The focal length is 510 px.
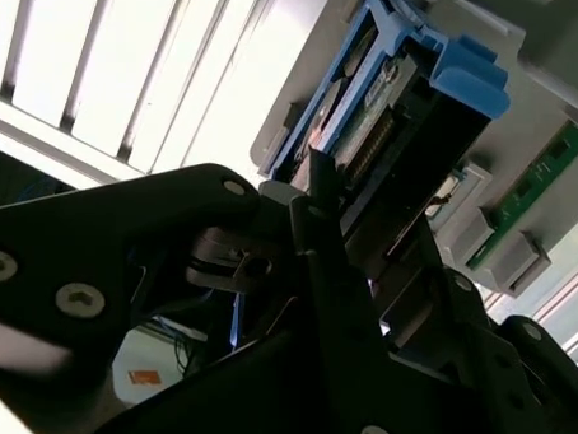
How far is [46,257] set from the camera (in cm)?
7.4

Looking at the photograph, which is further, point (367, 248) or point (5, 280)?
point (367, 248)

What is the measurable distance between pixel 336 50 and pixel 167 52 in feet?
0.332

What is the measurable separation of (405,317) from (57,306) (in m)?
0.087

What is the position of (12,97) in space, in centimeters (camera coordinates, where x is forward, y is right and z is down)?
(33.9, -17.9, -7.7)

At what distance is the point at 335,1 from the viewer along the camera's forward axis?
28.1cm

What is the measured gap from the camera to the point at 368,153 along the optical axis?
139 mm

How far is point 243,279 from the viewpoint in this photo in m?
0.112

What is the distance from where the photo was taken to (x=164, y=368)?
4.436 ft

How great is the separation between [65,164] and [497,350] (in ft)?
1.082

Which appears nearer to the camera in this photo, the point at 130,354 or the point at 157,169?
the point at 157,169

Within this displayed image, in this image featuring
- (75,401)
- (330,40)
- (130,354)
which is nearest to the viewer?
(75,401)

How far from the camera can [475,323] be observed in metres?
0.104

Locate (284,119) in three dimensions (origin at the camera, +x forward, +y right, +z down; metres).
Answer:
(0.313, -0.002, -0.060)

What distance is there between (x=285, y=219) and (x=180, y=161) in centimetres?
23.9

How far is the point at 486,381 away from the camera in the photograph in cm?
8.4

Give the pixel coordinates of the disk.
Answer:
[377, 98]

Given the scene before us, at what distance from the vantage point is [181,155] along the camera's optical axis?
1.119 ft
